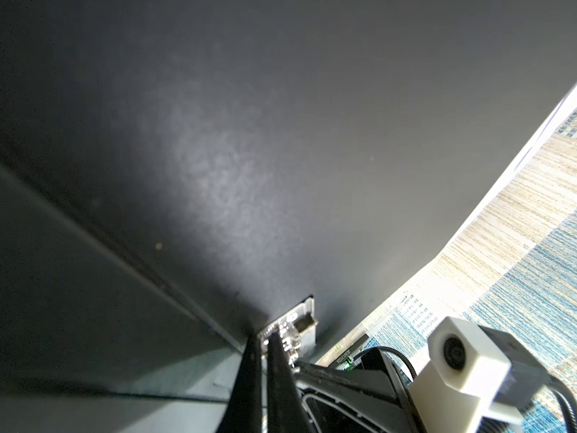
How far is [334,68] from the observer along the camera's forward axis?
0.043m

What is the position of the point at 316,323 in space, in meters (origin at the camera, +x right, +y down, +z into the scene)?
(0.015, 0.056, 0.138)

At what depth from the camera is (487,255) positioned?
1.851 ft

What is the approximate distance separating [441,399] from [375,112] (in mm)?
197

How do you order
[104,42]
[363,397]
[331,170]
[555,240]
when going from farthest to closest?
[555,240], [363,397], [331,170], [104,42]

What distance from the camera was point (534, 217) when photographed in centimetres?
50.8

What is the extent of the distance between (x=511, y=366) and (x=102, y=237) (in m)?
0.206

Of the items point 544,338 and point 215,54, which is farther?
point 544,338

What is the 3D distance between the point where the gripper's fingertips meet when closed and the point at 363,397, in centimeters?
10.7

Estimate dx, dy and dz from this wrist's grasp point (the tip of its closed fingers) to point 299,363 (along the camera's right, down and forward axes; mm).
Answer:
(14, 45, 73)

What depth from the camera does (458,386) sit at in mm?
156

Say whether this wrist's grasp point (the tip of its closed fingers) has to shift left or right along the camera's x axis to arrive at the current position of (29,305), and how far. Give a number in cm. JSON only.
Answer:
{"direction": "left", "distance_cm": 3.7}

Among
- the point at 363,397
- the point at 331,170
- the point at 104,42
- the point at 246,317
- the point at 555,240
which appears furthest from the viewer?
the point at 555,240

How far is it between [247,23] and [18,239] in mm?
44

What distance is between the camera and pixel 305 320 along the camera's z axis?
12.6 centimetres

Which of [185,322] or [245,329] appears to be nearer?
[185,322]

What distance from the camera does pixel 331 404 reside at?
0.166m

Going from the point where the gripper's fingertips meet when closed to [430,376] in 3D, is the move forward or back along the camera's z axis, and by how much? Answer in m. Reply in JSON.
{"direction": "forward", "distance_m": 0.089}

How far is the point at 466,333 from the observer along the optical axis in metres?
0.166

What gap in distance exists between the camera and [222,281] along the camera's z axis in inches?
2.67

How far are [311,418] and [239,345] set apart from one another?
0.120 m

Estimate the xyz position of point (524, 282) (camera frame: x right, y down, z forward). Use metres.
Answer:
(0.480, 0.126, 0.528)

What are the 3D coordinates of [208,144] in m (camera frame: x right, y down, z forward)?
(-0.014, -0.011, 0.040)

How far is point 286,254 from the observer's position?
0.078m

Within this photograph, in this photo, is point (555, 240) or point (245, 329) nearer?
point (245, 329)

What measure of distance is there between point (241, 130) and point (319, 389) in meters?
0.173

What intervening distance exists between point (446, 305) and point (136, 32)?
75.9cm
